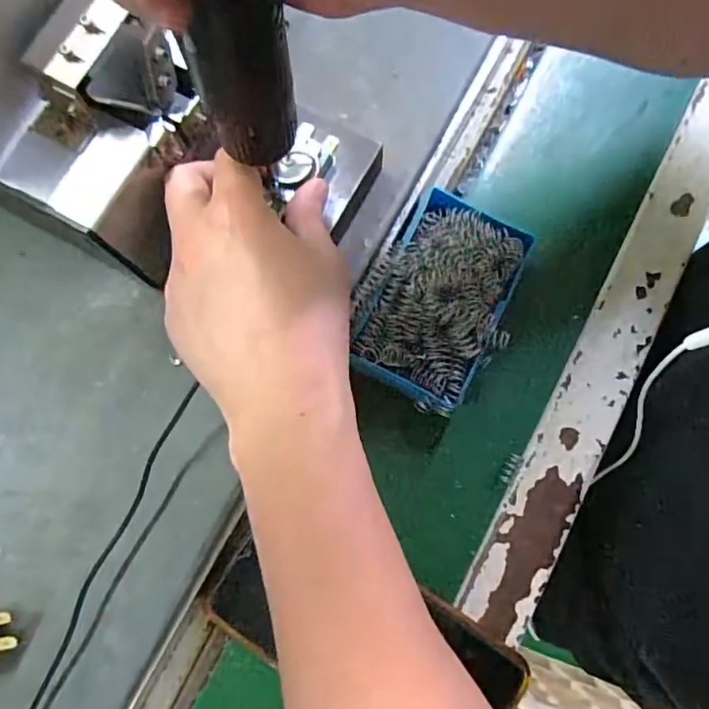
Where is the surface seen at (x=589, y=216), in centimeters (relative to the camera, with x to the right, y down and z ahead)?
(15.8, -9.3, 37.1)

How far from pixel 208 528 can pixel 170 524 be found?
1.9 cm

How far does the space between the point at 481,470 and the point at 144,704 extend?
0.22 metres

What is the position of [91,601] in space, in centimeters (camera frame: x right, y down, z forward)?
(-13.2, 12.4, 27.5)

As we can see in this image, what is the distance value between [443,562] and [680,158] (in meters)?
0.29

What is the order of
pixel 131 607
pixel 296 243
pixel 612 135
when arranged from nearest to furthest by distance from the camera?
pixel 296 243
pixel 131 607
pixel 612 135

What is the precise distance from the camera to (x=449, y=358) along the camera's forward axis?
0.983 feet

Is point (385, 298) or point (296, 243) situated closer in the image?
point (296, 243)

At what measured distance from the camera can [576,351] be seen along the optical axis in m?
0.33

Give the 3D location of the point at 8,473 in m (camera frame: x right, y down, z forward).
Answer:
(-0.184, 0.063, 0.293)

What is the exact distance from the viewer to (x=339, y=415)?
0.678 feet

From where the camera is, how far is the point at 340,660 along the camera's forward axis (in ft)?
0.61

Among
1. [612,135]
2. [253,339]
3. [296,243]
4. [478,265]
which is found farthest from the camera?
[612,135]

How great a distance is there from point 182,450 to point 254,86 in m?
0.19

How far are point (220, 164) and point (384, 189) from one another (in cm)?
11.8

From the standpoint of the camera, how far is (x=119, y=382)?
0.30 meters

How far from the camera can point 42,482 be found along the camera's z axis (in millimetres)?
290

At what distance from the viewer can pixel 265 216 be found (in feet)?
0.74

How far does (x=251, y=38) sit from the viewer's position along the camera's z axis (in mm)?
177

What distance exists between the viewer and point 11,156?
23.7 centimetres

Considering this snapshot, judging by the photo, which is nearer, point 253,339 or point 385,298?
point 253,339

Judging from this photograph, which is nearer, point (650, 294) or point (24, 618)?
point (24, 618)

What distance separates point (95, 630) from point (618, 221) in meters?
0.39
